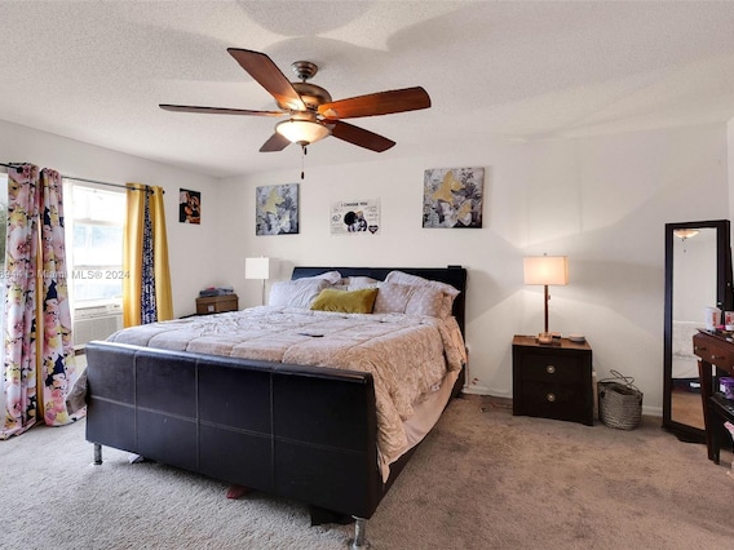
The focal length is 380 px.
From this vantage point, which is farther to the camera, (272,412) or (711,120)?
(711,120)

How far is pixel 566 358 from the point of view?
9.78 feet

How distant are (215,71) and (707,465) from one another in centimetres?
376

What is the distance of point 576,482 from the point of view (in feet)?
7.04

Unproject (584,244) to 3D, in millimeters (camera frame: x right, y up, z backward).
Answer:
(1928, 269, -3351)

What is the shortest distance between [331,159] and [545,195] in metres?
2.19

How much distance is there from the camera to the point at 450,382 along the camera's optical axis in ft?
10.0

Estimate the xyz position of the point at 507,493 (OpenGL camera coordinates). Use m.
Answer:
(0.75, -1.18, -2.05)

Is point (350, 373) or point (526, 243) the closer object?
point (350, 373)

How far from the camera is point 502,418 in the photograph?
307cm

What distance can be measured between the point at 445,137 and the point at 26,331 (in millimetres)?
3719

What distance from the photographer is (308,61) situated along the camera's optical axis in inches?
83.7

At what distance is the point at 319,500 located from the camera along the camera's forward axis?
69.4 inches

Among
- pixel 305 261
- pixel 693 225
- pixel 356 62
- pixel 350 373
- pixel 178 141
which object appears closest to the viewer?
pixel 350 373

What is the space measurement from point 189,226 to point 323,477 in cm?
381

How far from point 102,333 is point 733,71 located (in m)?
5.23

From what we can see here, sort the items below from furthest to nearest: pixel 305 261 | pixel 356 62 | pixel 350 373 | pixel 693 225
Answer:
pixel 305 261 > pixel 693 225 > pixel 356 62 > pixel 350 373

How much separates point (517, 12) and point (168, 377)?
98.8 inches

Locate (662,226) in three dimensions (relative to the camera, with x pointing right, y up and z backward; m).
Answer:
(2.44, 0.40, -3.12)

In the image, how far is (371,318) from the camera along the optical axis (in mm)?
3170

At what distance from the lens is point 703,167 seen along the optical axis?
2.99 m

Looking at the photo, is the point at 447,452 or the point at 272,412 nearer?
the point at 272,412

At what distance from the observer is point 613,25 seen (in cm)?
177
